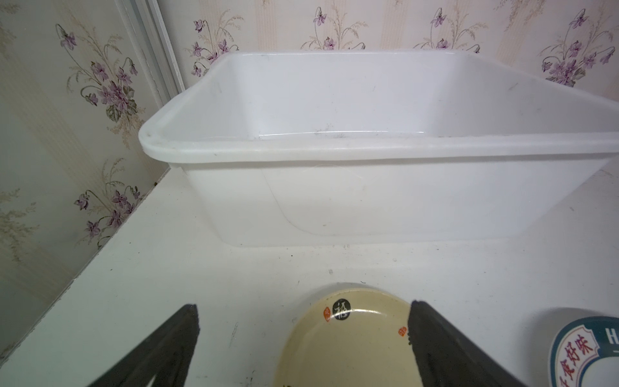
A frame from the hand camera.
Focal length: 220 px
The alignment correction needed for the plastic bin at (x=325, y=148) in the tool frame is 13 millimeters to the right and 46 millimeters up.
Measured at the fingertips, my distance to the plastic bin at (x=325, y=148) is 93 millimeters.
